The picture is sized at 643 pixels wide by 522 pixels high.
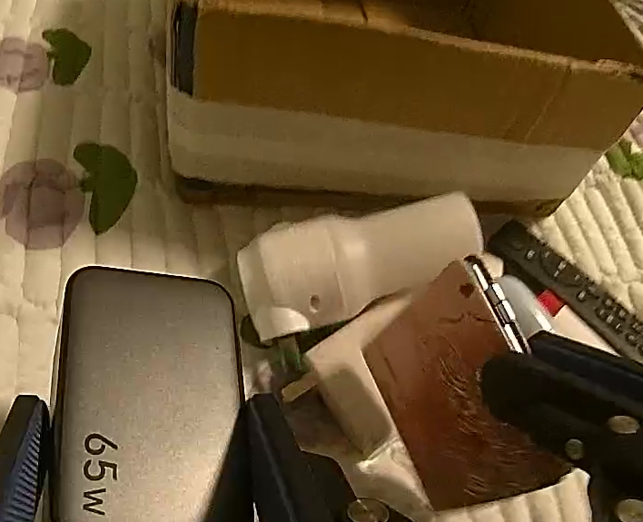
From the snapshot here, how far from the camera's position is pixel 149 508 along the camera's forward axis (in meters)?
0.09

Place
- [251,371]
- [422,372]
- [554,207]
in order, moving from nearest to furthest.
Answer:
[422,372] → [251,371] → [554,207]

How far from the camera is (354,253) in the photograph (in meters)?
0.22

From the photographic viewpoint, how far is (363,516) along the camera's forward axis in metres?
0.08

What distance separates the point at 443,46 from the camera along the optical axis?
0.18 meters

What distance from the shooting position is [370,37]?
0.18m

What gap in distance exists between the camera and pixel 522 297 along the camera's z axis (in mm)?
228

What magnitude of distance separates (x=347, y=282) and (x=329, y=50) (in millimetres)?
87

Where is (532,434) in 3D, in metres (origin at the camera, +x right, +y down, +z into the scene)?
(0.055, 0.041, 0.127)

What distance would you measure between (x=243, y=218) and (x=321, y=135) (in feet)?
0.21

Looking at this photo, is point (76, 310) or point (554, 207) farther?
point (554, 207)

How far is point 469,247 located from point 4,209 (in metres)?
0.20

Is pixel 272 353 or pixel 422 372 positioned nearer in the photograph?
pixel 422 372

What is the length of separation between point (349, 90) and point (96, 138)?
0.13 metres

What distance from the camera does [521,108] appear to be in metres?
0.21

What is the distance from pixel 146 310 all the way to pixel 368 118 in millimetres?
125

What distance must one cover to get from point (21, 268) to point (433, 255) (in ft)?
0.55

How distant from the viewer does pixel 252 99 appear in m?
0.20

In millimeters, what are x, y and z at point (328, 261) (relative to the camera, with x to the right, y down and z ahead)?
(3, 0, 214)

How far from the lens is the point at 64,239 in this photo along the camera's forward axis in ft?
0.71

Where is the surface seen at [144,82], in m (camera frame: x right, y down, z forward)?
(-0.091, -0.097, 0.280)

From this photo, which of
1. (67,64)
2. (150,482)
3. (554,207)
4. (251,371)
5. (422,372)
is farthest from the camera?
(554,207)

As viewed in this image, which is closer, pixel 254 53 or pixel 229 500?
pixel 229 500
